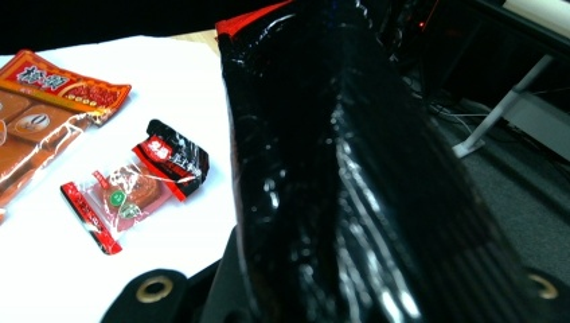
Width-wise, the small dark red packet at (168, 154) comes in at 5.7 centimeters.
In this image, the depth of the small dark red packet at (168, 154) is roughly 37.6 centimeters.
